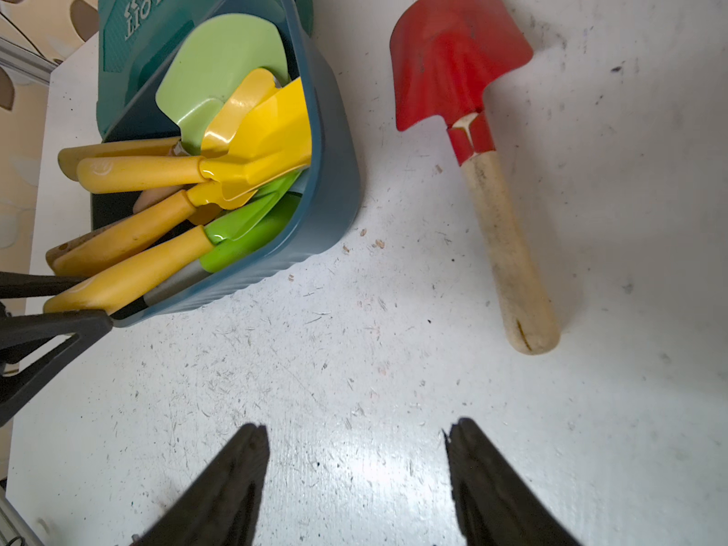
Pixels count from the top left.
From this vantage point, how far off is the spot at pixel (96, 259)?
I'd estimate 21.4 centimeters.
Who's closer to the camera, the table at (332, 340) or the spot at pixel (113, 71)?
Looks like the table at (332, 340).
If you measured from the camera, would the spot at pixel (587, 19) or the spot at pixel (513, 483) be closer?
Closer: the spot at pixel (513, 483)
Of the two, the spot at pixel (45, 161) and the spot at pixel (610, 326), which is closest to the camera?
That would be the spot at pixel (610, 326).
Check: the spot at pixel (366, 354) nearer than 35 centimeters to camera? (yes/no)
Yes.
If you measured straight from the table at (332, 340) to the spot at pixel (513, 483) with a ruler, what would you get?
That's roughly 15.2 centimeters.
